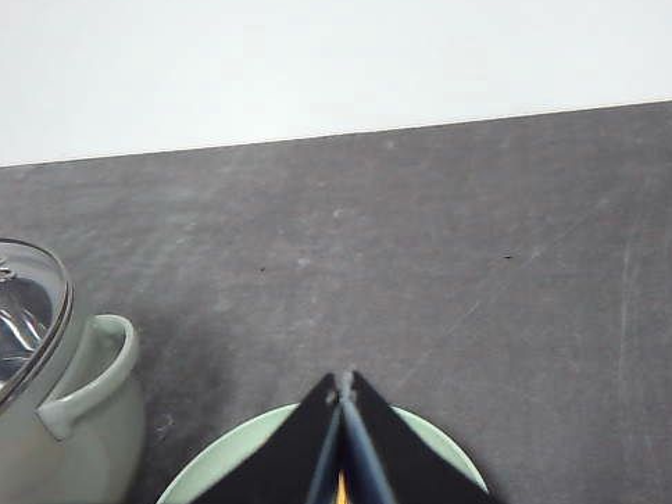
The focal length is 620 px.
How far does the camera sit from point (374,178)? 702 mm
Find the distance between point (668,172) and point (667,469). 340 mm
I'd like to know which is nearer the camera: point (668,172) or point (667,469). Point (667,469)
Find how much deeper point (324,235) is than point (307,426) in this image. 523 mm
Please determine whether point (582,42) is closer to the camera than point (629,357). (yes/no) No
